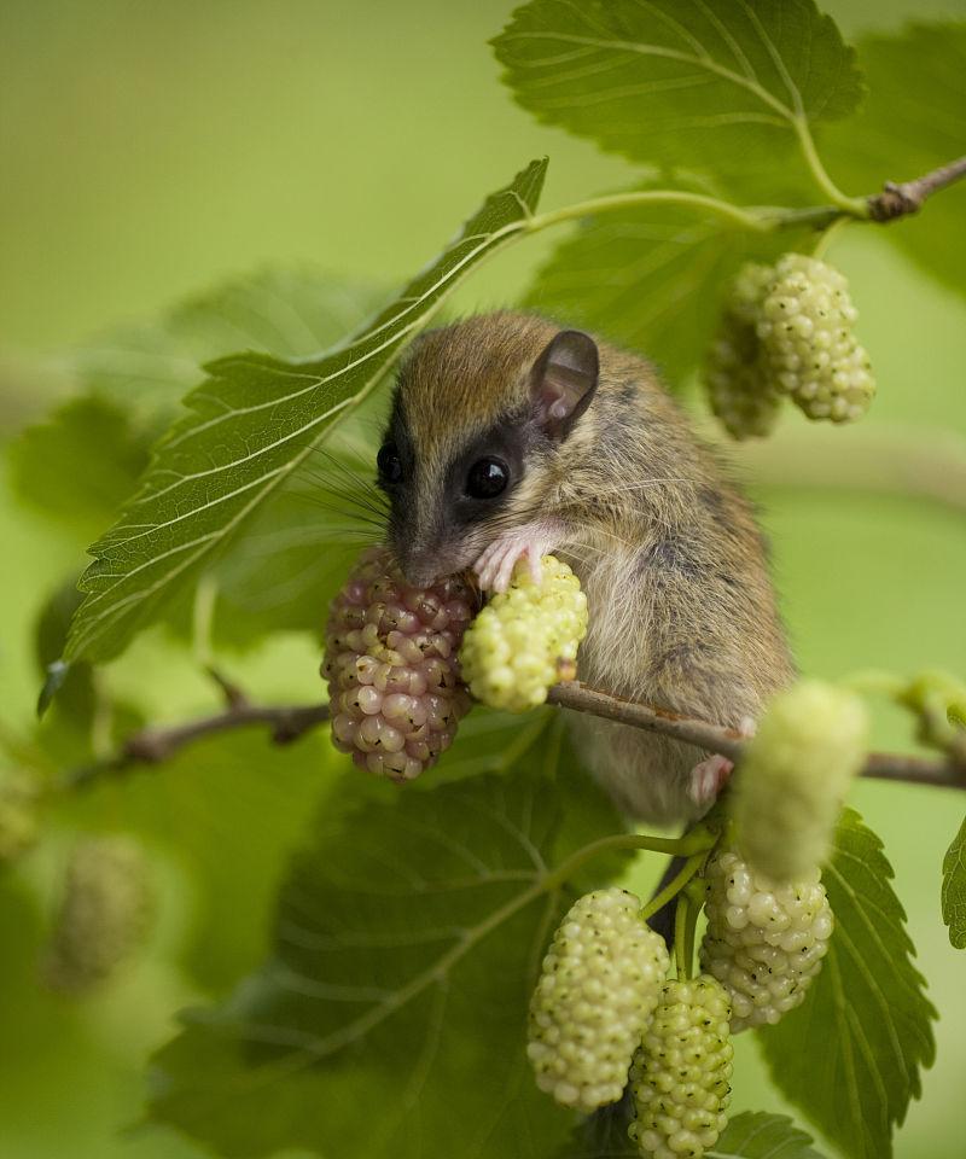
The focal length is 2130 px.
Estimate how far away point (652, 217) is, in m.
0.25
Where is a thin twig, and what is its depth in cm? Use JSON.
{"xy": [207, 727], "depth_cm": 26.5}
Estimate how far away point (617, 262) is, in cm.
25.3
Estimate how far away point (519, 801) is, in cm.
22.7
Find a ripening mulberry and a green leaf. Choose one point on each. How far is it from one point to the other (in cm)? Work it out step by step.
Ripening mulberry: pixel (395, 667), depth ≈ 20.1 cm
Green leaf: pixel (259, 441), depth ≈ 20.1 cm
Difference across the image ≈ 2.5 cm
Depth difference = 20.1 - 20.1 = 0.0 cm
Distance = √(difference across the image² + depth difference²) = √(2.5² + 0.0²) = 2.5 cm
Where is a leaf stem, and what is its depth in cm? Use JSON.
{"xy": [649, 199], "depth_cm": 22.8}
